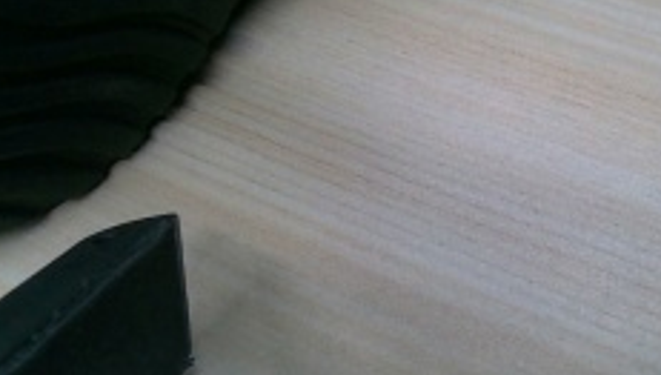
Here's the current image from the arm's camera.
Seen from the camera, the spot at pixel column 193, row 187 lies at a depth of 11.8 centimeters.
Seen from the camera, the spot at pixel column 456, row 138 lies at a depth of 11.5 centimeters.
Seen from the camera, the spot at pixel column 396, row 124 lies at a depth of 11.8 centimeters.
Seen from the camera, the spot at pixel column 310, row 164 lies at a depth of 11.7 centimeters.
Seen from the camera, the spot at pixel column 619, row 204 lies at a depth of 10.4 centimeters.
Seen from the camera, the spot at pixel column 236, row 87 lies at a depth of 12.7 centimeters.
